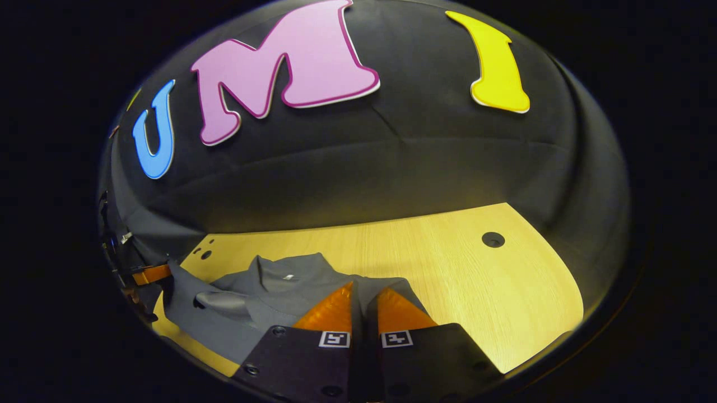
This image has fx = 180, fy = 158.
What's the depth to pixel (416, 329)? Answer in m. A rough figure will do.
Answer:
0.06
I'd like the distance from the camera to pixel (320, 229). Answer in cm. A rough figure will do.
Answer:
46
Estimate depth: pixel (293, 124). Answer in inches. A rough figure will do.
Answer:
10
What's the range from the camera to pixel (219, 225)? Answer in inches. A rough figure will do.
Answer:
19
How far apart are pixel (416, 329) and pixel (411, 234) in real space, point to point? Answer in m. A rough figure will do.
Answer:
0.33
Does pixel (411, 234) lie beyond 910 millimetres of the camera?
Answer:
no
